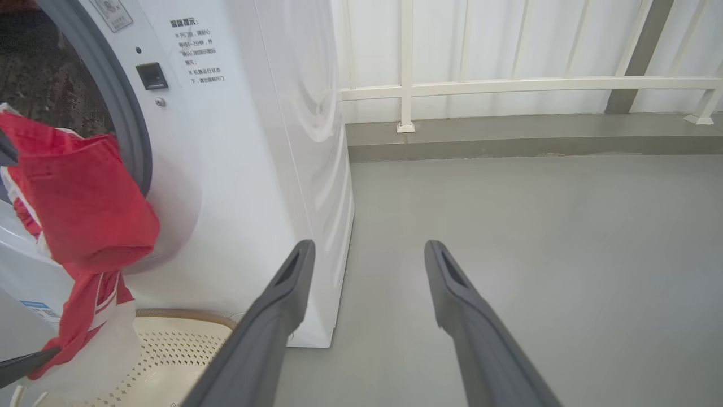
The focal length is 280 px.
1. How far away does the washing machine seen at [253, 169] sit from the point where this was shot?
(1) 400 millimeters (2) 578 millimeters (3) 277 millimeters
(3) 277 millimeters
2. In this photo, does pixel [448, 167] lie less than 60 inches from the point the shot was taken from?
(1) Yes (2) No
(1) Yes
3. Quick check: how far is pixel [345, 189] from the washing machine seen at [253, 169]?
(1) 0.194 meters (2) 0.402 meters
(2) 0.402 meters
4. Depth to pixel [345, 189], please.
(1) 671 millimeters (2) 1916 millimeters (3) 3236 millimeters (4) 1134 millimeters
(1) 671 millimeters
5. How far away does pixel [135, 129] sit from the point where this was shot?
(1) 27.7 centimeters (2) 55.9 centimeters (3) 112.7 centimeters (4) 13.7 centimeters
(1) 27.7 centimeters
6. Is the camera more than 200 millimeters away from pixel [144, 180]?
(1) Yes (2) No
(1) Yes
